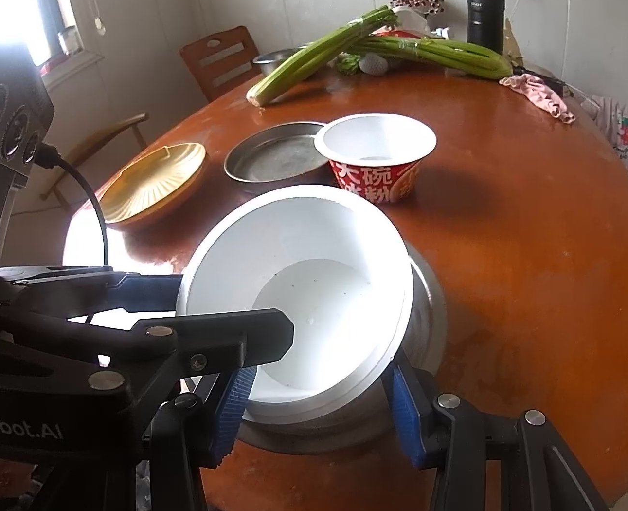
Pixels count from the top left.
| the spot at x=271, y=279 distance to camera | 169 mm. |
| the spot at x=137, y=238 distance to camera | 293 mm. |
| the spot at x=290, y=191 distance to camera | 147 mm. |
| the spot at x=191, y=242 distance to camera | 271 mm. |
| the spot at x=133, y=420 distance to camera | 43 mm. |
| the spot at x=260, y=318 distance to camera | 93 mm. |
